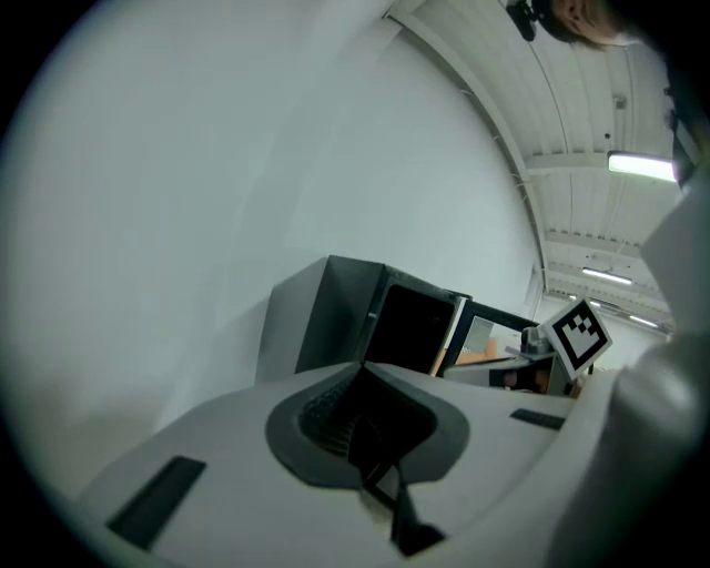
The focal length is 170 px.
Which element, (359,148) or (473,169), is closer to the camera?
(359,148)

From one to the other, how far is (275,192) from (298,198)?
0.08 meters

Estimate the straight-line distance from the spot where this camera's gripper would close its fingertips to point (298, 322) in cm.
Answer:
61.2

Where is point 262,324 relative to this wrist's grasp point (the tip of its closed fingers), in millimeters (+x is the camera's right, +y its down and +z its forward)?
(-339, 93, 415)

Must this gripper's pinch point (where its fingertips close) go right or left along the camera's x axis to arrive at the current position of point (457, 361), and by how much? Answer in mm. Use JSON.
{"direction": "right", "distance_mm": 329}

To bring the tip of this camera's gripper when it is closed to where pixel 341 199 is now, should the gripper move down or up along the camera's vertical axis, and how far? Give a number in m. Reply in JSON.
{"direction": "up", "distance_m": 0.385}

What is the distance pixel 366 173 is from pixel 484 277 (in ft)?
4.46

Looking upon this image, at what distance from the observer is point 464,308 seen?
48.9 centimetres

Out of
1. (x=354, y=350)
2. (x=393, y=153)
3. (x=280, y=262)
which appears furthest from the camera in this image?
(x=393, y=153)

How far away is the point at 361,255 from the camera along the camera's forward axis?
0.72 meters

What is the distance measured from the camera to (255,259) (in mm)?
477

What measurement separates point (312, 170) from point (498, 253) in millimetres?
1807

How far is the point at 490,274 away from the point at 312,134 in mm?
1757

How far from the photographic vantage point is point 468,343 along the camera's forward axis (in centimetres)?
47.8

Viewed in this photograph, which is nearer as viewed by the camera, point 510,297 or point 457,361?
point 457,361

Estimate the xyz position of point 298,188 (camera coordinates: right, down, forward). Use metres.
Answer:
(-0.196, -0.313, 0.497)

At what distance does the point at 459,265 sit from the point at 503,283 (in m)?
1.06

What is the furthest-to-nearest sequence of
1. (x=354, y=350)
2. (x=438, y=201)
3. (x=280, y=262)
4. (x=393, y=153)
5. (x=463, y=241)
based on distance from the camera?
(x=463, y=241), (x=438, y=201), (x=393, y=153), (x=280, y=262), (x=354, y=350)

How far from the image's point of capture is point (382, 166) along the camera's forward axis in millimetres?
671

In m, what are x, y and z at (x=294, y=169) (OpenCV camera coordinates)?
(-0.209, -0.373, 0.472)

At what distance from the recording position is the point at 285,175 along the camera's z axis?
0.46 meters

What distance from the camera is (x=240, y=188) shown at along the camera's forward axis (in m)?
0.40

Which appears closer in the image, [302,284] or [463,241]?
[302,284]

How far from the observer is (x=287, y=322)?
63.6 cm

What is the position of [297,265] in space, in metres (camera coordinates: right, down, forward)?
(-0.228, -0.062, 0.612)

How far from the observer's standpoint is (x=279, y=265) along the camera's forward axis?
0.58 metres

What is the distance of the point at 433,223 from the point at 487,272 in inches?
36.14
